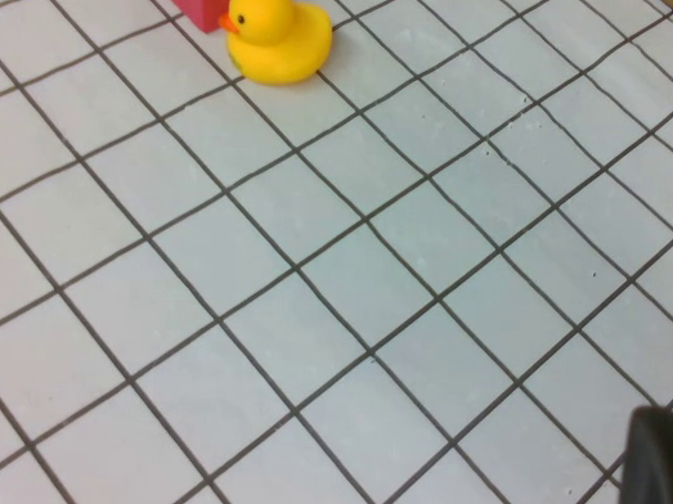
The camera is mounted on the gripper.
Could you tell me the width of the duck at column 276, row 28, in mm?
~49 millimeters

